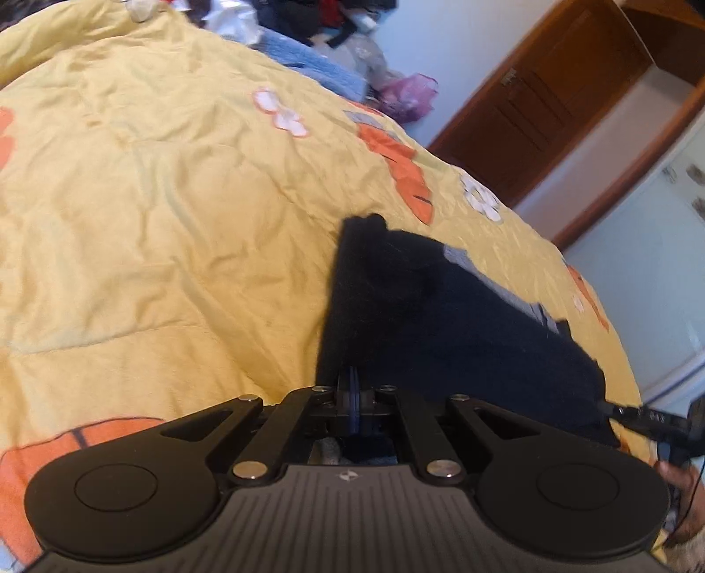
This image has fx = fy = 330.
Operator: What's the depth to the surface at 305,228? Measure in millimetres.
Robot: 204 mm.
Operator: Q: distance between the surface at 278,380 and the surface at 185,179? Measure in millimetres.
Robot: 126 mm.
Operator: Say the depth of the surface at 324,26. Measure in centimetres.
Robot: 113.5 cm.
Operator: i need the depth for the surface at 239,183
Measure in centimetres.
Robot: 19.1 cm.
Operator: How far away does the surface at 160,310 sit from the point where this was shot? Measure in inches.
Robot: 4.9 in.
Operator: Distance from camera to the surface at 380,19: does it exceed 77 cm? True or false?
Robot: True.
